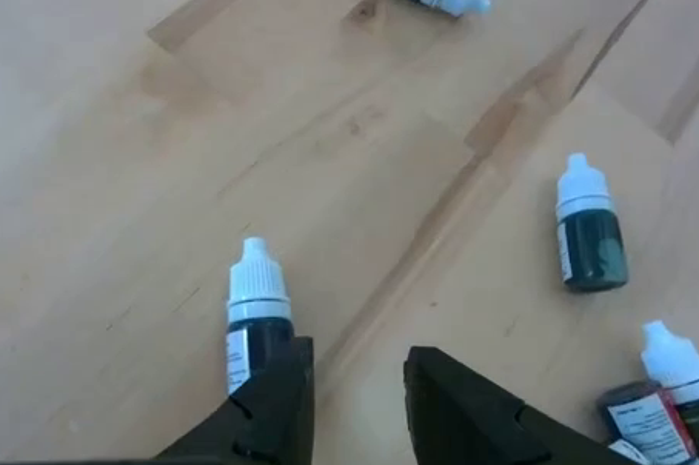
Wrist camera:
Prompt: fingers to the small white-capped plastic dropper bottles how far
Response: 3.9 in

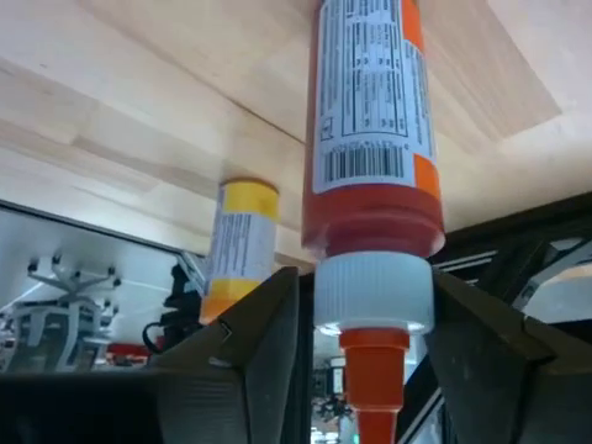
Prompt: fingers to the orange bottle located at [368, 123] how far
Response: 1.7 in

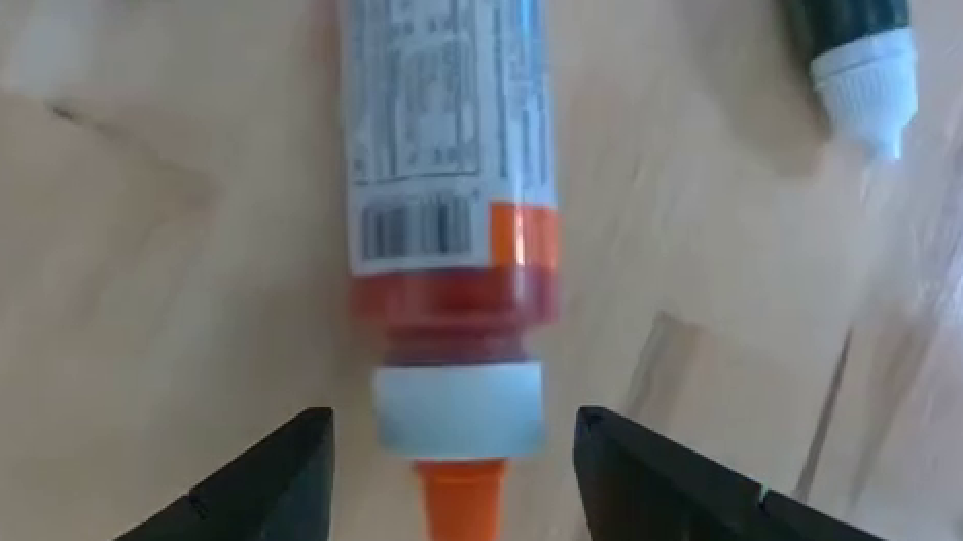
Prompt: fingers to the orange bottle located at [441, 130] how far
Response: 1.9 in

